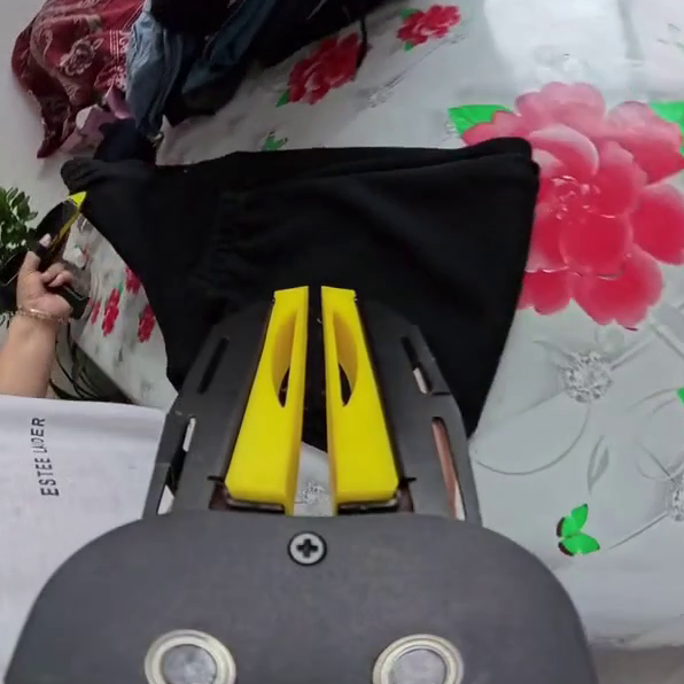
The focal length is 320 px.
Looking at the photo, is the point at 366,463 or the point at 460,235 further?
the point at 460,235

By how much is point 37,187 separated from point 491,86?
4.758ft

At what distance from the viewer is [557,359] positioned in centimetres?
17.8

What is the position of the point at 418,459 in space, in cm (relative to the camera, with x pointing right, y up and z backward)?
(1.7, -2.6, -6.9)

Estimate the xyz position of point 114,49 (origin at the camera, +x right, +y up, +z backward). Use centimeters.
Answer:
(-66.2, 86.6, -53.9)

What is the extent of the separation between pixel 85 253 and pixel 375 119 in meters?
1.20

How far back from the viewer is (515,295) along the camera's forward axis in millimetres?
195

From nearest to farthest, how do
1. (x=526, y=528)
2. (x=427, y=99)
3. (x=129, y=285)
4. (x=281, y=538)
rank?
(x=281, y=538)
(x=526, y=528)
(x=427, y=99)
(x=129, y=285)

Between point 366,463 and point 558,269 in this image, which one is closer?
point 366,463

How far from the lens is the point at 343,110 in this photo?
0.29 m

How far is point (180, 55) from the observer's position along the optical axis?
1.138 ft

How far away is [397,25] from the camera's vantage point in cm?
26.0

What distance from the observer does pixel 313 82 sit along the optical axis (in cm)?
32.9

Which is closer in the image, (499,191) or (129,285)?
(499,191)

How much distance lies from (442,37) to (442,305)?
28.2 cm

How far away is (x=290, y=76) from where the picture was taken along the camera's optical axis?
14.06 inches

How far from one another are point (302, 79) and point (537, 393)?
450mm

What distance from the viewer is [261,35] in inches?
11.97

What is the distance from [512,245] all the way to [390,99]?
0.644ft

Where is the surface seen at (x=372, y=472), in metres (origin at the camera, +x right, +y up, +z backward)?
(0.007, -0.028, -0.068)

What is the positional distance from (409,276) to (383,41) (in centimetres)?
29.6

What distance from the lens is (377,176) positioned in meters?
0.24

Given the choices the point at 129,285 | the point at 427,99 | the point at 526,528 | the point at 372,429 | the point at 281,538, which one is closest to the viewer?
the point at 281,538
